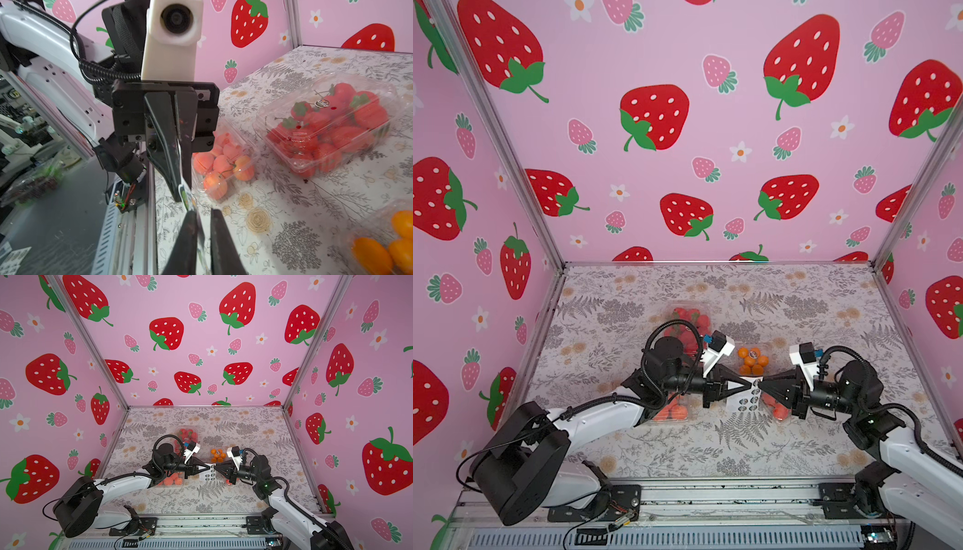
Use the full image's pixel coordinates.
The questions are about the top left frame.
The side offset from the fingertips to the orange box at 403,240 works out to 0.21 m to the right.
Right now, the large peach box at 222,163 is 0.25 m from the gripper tips.
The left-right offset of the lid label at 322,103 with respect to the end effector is 0.20 m to the right.
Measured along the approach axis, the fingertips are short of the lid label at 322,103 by 0.23 m.
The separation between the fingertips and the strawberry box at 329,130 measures 0.29 m.
